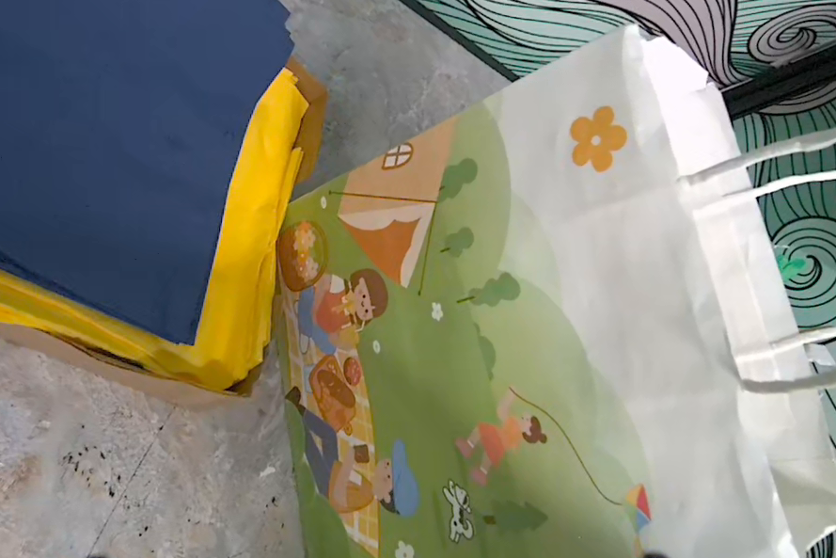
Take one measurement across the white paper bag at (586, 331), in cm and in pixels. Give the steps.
Actual span ≈ 28.4 cm
Edges: (284, 387), (784, 296)
Span in the image = √((784 - 284)² + (387 - 296)²) = 508 px
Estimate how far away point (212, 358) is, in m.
0.349
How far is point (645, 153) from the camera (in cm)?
25.5
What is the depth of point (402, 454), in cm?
34.1
